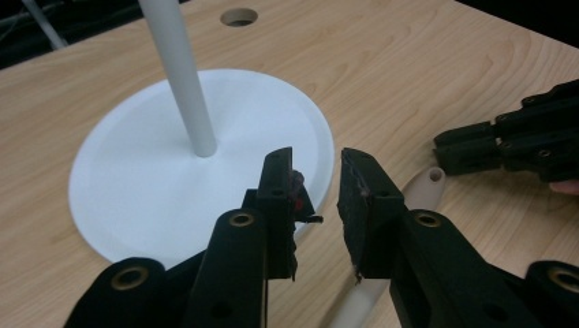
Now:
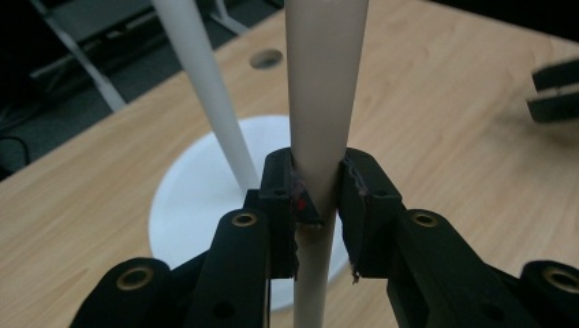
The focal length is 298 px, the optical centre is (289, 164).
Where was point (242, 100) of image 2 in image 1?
[206, 53]
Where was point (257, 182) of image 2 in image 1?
[209, 130]
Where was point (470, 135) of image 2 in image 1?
[447, 111]
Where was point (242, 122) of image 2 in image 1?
[202, 73]
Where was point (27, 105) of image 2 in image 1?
out of view
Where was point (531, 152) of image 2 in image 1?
hidden
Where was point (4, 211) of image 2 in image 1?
out of view
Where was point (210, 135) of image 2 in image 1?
[163, 84]
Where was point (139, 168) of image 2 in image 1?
[73, 112]
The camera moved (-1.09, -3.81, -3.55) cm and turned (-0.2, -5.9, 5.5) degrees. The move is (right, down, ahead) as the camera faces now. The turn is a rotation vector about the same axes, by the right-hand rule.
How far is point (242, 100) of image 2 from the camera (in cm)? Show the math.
In image 1: (206, 53)
Lens distortion: small
With the camera's turn undone = (206, 53) rotated by (0.2, 5.9, -5.5) degrees = (228, 61)
Disparity in y = 61 - 100 = -39 px
Pixels from centre = 61 - 164 = -103 px
Depth = (focal length * move down - pixels from centre * move ahead) / disparity = (298 * (-3.81) - (-103) * (-3.55)) / (-39) = (-1135.38 - 365.65) / (-39) = -1501.03 / (-39) = 38.5 cm
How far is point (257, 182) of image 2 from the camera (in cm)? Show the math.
In image 1: (209, 130)
Lens distortion: small
With the camera's turn undone = (209, 130) rotated by (0.2, 5.9, -5.5) degrees = (238, 136)
Disparity in y = 136 - 182 = -46 px
Pixels from centre = 136 - 164 = -28 px
Depth = (focal length * move down - pixels from centre * move ahead) / disparity = (298 * (-3.81) - (-28) * (-3.55)) / (-46) = (-1135.38 - 99.4) / (-46) = -1234.78 / (-46) = 26.8 cm
